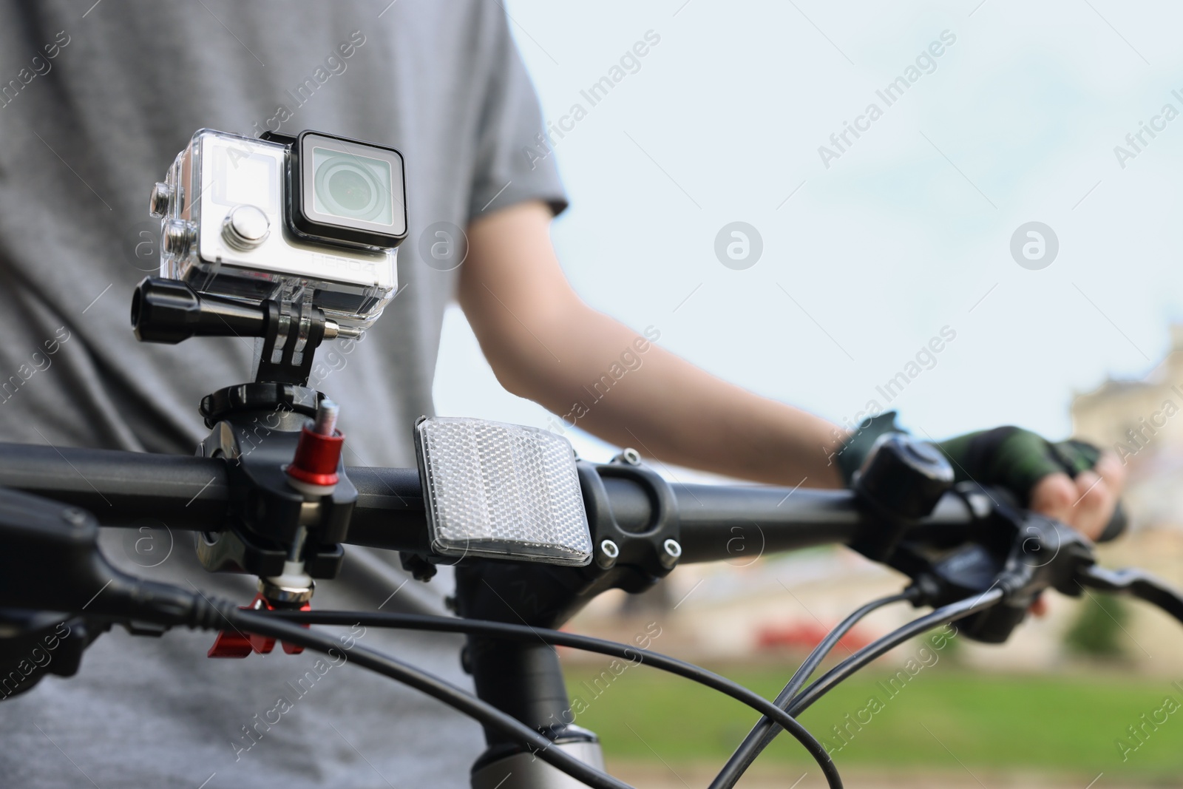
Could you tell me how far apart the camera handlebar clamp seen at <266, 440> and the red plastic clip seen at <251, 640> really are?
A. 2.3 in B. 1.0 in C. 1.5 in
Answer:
A
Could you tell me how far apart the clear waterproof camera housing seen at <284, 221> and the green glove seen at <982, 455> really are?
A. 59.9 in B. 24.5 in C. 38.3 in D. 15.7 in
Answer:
D
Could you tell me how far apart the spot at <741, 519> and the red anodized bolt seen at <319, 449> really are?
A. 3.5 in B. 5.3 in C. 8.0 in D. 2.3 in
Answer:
C
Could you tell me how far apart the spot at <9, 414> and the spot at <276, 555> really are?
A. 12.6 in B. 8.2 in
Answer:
A
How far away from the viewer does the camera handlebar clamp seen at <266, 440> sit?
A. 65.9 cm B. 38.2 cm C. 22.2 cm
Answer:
B
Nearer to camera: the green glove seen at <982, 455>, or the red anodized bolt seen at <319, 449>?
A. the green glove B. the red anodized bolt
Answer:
B
